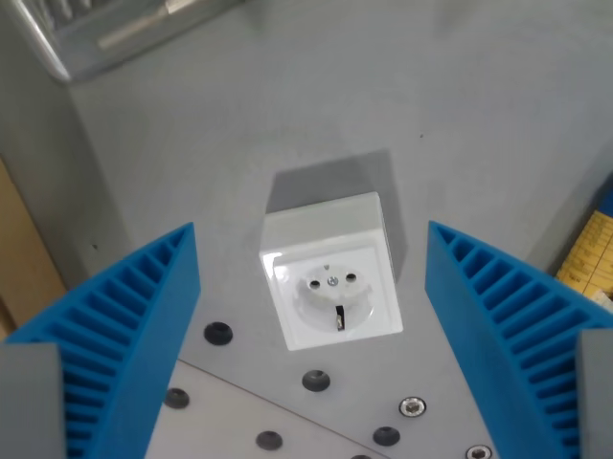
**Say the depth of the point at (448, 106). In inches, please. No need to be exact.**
11 inches.

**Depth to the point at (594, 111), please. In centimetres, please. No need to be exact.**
29 centimetres.

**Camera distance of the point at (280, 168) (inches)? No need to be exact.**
12 inches.

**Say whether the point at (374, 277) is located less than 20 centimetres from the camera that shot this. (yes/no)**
No.

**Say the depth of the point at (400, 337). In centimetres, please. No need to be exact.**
36 centimetres.

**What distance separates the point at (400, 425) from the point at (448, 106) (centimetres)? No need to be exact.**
22 centimetres.

